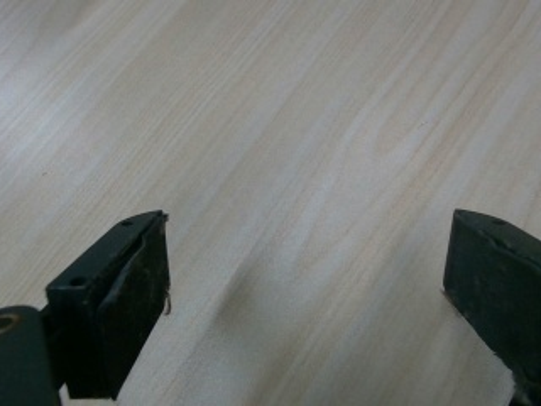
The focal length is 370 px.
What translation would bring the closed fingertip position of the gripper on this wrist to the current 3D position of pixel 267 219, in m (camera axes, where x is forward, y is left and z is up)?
(0.018, 0.013, 0.002)

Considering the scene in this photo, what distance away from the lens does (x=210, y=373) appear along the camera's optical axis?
0.382 ft

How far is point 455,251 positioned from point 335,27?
11.2cm

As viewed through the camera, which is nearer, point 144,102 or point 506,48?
point 506,48

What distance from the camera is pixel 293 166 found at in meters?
0.137

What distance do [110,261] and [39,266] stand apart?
0.314 ft

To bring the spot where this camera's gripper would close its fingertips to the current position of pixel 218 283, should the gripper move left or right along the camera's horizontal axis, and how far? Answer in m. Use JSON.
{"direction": "left", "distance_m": 0.029}

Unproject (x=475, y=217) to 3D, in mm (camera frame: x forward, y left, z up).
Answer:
(86, -49, -3)

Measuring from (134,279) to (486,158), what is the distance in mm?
115

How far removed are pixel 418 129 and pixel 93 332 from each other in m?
0.118

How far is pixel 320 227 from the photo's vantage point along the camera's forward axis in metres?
0.126

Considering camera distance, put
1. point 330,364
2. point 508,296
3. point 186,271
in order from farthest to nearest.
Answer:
point 186,271
point 330,364
point 508,296

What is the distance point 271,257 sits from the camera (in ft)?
0.412

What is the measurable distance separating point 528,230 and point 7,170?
208 millimetres

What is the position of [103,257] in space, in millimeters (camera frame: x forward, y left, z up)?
(73, 33, -11)

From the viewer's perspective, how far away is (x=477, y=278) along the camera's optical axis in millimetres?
81

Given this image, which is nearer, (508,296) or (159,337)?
(508,296)

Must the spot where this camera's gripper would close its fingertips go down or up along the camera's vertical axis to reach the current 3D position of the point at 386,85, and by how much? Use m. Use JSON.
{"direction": "up", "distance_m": 0.053}

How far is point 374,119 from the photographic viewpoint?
0.136 meters

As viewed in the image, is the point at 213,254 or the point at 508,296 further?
the point at 213,254

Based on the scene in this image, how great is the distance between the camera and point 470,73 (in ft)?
0.442

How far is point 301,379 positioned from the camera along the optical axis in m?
0.110

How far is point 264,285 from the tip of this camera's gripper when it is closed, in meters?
0.026

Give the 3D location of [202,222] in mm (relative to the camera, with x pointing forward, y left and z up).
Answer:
(136, 25, -7)

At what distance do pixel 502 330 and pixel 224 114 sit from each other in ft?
0.397

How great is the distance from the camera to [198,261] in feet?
0.430

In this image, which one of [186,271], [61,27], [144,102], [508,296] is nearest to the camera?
[508,296]
